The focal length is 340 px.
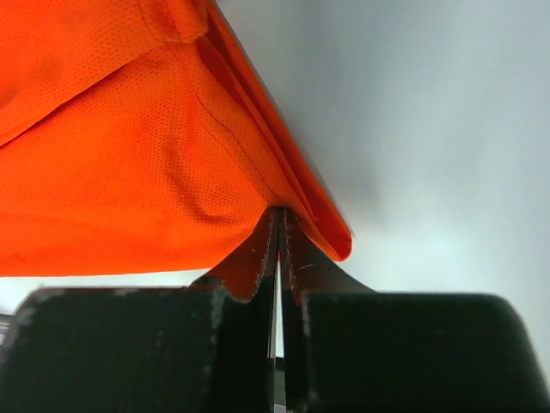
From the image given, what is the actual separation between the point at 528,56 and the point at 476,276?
10.8cm

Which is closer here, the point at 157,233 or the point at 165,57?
the point at 165,57

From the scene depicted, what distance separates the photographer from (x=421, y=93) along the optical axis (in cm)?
12.1

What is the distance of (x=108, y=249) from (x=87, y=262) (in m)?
0.025

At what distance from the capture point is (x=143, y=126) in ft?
0.503

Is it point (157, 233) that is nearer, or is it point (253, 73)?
point (253, 73)

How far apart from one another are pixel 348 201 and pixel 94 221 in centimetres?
14.2

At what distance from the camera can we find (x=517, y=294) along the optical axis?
0.168m

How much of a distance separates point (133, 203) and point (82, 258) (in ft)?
0.242

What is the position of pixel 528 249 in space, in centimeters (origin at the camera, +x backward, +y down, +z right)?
(-14.9, 2.0, 11.9)

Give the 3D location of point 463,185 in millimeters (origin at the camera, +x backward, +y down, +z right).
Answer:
(-139, -8, 81)

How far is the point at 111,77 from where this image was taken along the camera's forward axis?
5.67 inches

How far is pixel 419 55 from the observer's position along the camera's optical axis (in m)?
0.113

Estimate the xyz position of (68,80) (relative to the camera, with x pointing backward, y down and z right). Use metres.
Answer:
(-0.140, -0.052, -0.085)

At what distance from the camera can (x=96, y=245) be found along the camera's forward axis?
0.688ft

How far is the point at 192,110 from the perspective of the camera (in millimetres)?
145

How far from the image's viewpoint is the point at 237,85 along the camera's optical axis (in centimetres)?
13.9

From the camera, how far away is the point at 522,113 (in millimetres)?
116

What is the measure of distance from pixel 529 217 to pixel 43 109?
21.9cm

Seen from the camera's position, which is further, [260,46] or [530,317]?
[530,317]

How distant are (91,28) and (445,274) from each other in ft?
0.640
